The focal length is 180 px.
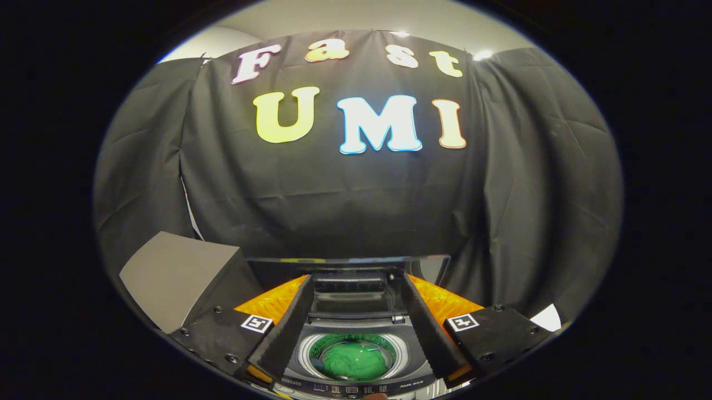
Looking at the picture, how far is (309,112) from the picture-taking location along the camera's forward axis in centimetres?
70.6

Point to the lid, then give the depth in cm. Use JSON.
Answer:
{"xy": [349, 266], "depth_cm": 27.5}

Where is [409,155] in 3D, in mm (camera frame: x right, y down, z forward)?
(216, -266, 766)

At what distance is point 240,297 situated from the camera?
0.26 meters

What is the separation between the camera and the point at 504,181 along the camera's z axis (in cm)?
63.8

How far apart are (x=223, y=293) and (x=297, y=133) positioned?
76.6 centimetres

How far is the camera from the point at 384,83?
650 millimetres

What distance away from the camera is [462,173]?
2.704ft

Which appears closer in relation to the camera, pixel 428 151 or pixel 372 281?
pixel 372 281

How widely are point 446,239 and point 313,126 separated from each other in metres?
0.97

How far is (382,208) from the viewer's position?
2.712 feet

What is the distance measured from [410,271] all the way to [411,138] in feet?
2.23

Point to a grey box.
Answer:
(172,278)

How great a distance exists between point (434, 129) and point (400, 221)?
534mm

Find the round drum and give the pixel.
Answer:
(354, 358)

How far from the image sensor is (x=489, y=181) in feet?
2.25

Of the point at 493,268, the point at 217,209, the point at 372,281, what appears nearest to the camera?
the point at 372,281

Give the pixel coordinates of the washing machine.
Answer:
(356, 384)

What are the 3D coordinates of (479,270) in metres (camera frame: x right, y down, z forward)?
(0.634, 0.387, 0.777)

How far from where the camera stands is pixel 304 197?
0.81m

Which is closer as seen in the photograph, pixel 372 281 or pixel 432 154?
pixel 372 281
